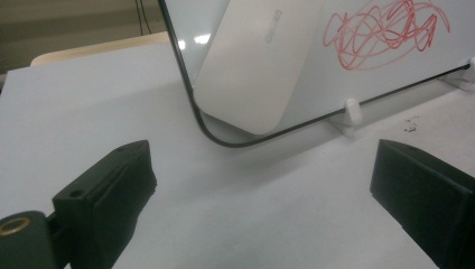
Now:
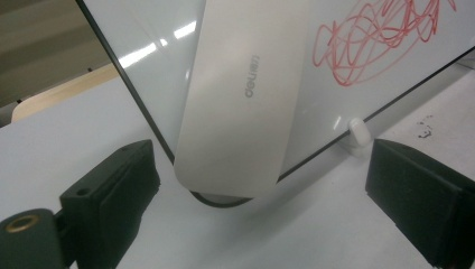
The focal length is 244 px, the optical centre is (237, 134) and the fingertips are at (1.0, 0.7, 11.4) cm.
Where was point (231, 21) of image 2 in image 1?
out of view
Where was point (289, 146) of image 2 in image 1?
[289, 104]
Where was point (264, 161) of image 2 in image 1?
[268, 101]
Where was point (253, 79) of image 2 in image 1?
[274, 28]
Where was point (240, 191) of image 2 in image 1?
[244, 121]
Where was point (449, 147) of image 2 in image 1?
[430, 142]
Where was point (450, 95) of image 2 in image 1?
[436, 104]
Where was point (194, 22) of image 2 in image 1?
out of view
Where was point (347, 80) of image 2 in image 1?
[350, 65]
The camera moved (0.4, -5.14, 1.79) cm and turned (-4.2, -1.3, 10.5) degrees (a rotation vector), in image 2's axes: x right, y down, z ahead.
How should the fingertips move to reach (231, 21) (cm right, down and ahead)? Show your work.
Same point in image 1: out of view, so can't triangulate
Depth ~ 13.7 cm
Right of the camera = (x - centre x) * depth / focal length = (231 - 237) * 13.7 / 244 = -0.3 cm
Down from the camera = (y - centre y) * depth / focal length = (21 - 134) * 13.7 / 244 = -6.3 cm
Offset = (right, down, depth) - fingertips = (-0.3, -6.3, 13.7) - (1.0, 0.7, 11.4) = (-1.3, -7.0, 2.3) cm
Between the fingers? no
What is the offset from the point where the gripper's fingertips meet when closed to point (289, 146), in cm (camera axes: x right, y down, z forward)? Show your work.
Same point in image 1: (289, 104)
Lens distortion: small
Without the rotation = (289, 104) rotated by (4.2, 1.3, -10.5) degrees = (287, 76)
Parallax in y = 76 - 146 = -70 px
Pixels from centre = 76 - 134 = -58 px
Depth = (focal length * move down - pixels from centre * move ahead) / parallax = (244 * (-5.14) - (-58) * 1.79) / (-70) = (-1254.16 - (-103.82)) / (-70) = -1150.34 / (-70) = 16.4 cm
Right of the camera = (x - centre x) * depth / focal length = (289 - 237) * 16.4 / 244 = 3.5 cm
Down from the camera = (y - centre y) * depth / focal length = (146 - 134) * 16.4 / 244 = 0.8 cm
Offset = (right, down, depth) - fingertips = (3.5, 0.8, 16.4) - (1.0, 0.7, 11.4) = (2.5, 0.1, 5.0) cm
Between the fingers? no
